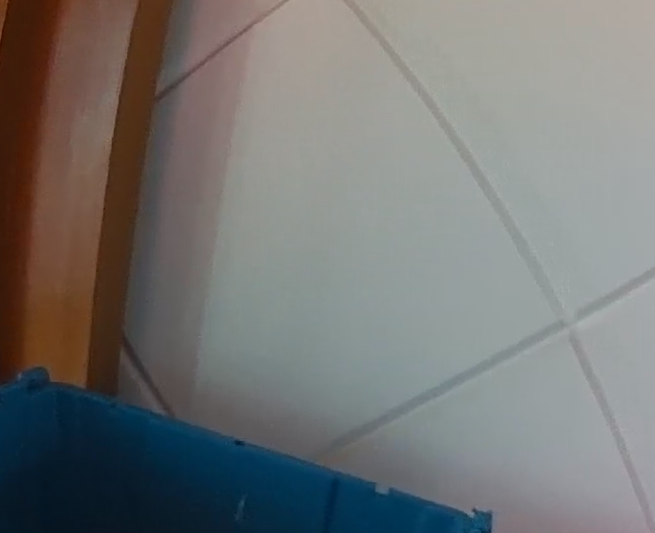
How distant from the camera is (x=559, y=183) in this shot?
1.712 feet

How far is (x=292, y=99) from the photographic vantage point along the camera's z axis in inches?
22.69

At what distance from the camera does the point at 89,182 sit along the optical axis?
51.8 centimetres

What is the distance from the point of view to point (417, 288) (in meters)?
0.559

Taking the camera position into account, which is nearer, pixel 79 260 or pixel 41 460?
pixel 41 460

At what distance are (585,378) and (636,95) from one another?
272 mm

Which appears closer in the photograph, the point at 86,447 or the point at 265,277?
the point at 86,447

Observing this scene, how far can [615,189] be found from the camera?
509 millimetres

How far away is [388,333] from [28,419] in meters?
0.331

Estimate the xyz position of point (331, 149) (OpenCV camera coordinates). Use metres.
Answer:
(0.005, -0.112, 0.570)

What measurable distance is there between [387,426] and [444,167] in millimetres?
254

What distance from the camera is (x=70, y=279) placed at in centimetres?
53.0

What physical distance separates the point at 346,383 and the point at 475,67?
330 millimetres

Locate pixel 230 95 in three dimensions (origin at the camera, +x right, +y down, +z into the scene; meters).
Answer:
(-0.092, -0.176, 0.590)

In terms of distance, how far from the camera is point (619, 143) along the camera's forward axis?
505 mm

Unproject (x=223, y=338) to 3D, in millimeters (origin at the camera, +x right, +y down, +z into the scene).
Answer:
(-106, 72, 609)

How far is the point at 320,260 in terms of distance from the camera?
22.81 inches

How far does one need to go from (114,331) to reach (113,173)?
0.508ft

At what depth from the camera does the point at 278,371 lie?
597 mm

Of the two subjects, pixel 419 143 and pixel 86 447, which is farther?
pixel 419 143

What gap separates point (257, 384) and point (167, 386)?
0.341 ft
